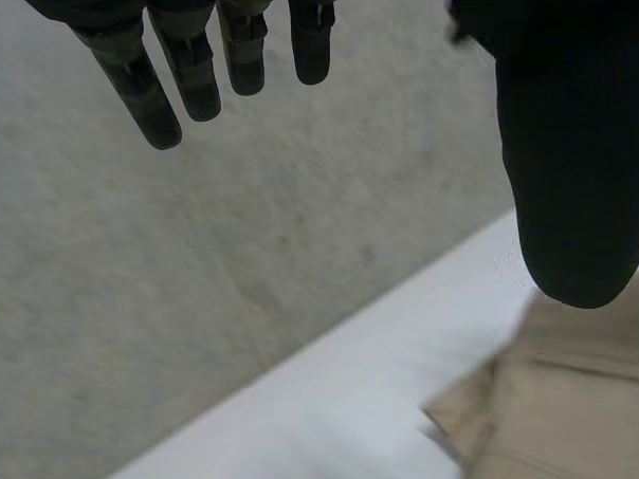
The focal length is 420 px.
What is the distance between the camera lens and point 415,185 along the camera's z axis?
0.70 m

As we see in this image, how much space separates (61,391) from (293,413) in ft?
0.89

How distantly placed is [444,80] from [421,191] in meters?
0.21

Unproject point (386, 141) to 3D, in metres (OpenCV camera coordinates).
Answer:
(0.110, -0.161, 0.679)

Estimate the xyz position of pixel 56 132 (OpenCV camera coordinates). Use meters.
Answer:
(-0.308, -0.125, 0.487)

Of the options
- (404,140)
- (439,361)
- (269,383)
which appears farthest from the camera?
(404,140)

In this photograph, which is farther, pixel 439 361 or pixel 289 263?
pixel 289 263

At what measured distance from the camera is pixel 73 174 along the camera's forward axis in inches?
19.39

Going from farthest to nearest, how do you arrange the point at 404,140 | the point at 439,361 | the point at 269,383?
the point at 404,140
the point at 269,383
the point at 439,361

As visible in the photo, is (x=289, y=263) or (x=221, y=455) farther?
(x=289, y=263)

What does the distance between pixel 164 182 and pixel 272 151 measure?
0.15 m

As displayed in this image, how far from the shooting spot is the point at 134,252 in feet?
1.69

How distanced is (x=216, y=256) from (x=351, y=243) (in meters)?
0.21

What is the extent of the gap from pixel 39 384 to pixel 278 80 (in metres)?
0.49

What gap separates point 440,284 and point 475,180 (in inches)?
10.39

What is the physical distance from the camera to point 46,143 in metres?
0.48

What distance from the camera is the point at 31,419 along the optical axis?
0.46m

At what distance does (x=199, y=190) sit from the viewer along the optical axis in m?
0.55

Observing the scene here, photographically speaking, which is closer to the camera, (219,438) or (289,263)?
(219,438)

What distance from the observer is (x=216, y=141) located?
1.852 ft

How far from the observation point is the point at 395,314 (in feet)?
1.85

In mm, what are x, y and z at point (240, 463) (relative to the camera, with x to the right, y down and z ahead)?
(-75, 212, 391)

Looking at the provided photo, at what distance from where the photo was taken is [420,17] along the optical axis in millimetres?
723
